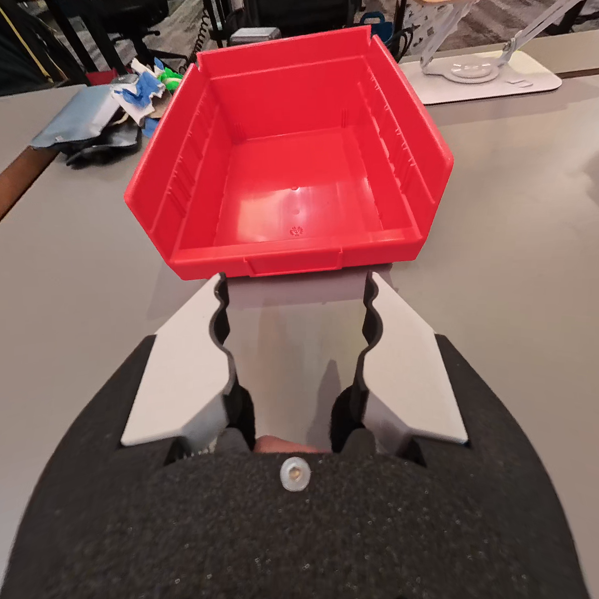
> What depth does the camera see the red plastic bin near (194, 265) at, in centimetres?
Maybe 20.5 cm.
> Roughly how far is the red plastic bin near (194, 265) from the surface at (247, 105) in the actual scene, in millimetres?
Around 282 mm.
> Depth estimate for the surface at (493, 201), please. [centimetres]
Looks like 27.2 cm.
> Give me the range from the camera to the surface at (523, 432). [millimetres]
It's about 61 mm away.
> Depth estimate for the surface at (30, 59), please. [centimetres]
78.1 cm or so.
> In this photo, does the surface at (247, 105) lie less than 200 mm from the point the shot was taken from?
Nope.
